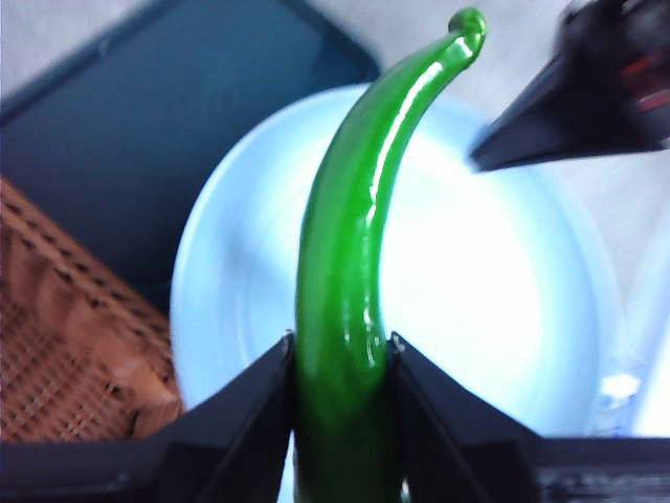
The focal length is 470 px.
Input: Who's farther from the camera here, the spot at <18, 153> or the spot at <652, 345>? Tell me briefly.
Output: The spot at <652, 345> is farther.
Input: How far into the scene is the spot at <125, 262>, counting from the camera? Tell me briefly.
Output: 0.285 m, roughly.
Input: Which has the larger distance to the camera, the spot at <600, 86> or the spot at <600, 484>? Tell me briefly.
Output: I'd go with the spot at <600, 86>.
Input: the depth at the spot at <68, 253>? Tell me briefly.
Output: The camera is 0.229 m from the spot at <68, 253>.
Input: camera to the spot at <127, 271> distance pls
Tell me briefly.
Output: It's 0.284 m away.
